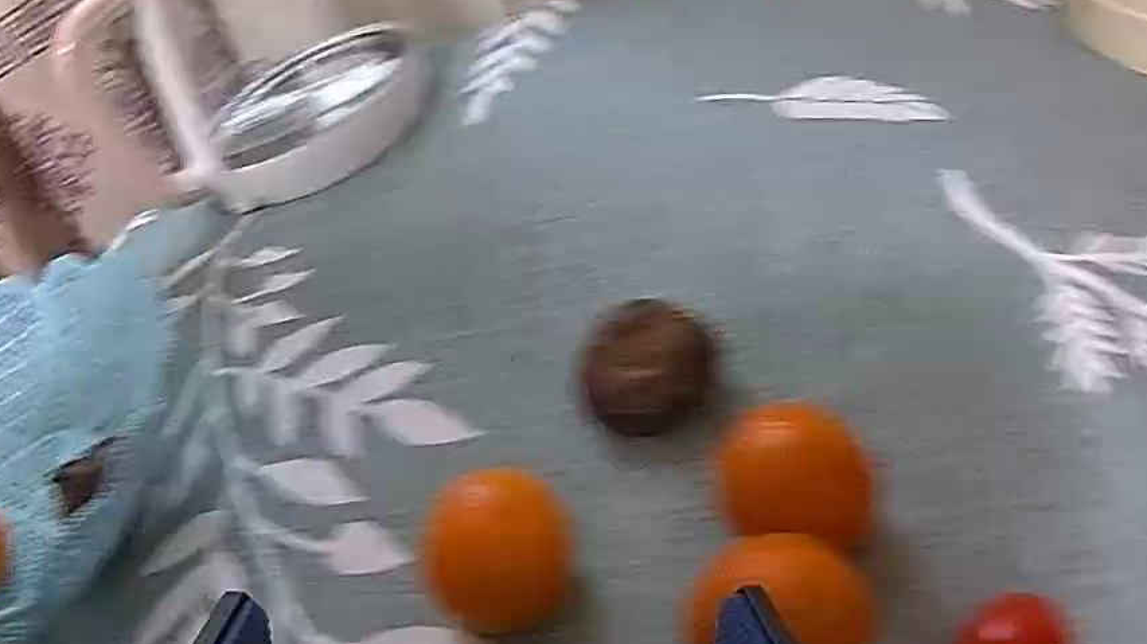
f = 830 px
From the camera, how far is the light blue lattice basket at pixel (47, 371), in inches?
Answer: Close to 14.0 in.
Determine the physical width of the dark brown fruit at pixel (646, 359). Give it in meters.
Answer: Around 0.037 m, I'd say.
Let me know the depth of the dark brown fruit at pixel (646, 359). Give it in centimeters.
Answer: Looks like 22.9 cm.
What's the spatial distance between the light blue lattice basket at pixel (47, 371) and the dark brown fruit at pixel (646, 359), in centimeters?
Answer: The distance is about 28.5 cm.
